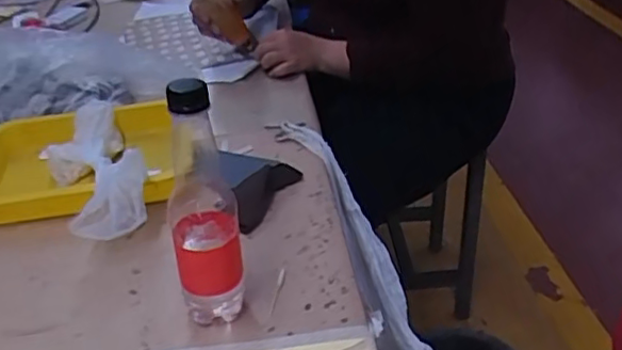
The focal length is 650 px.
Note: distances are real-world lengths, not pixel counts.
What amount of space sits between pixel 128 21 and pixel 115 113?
60.2 centimetres

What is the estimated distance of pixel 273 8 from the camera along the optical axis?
4.404 feet

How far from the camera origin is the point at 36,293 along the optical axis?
0.606 m

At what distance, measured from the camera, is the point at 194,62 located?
3.815 ft

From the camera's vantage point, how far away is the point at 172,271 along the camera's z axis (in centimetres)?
61.4

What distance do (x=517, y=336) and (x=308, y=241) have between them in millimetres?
1030

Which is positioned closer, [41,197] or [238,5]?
[41,197]

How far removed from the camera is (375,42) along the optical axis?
43.23 inches

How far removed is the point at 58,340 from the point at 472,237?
41.68 inches

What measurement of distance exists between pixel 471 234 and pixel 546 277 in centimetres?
30.4

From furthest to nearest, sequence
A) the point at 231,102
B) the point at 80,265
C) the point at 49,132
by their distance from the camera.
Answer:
the point at 231,102 > the point at 49,132 > the point at 80,265

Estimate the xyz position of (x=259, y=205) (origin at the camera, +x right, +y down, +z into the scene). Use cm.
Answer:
(-5.7, 3.3, 71.5)

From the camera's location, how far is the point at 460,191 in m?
1.691

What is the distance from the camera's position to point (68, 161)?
2.484 feet

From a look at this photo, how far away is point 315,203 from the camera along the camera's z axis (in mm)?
709

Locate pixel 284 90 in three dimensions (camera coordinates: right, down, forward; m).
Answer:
(-0.043, -0.138, 1.057)

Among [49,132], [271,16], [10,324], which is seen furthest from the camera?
[271,16]

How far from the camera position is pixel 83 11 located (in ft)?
4.801

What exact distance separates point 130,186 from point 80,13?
36.82 inches

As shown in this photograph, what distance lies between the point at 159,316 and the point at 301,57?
0.625 metres

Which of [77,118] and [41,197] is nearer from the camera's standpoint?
[41,197]

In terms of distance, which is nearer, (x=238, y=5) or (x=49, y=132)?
(x=49, y=132)

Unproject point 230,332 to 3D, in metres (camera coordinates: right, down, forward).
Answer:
(-0.069, 0.136, 0.560)
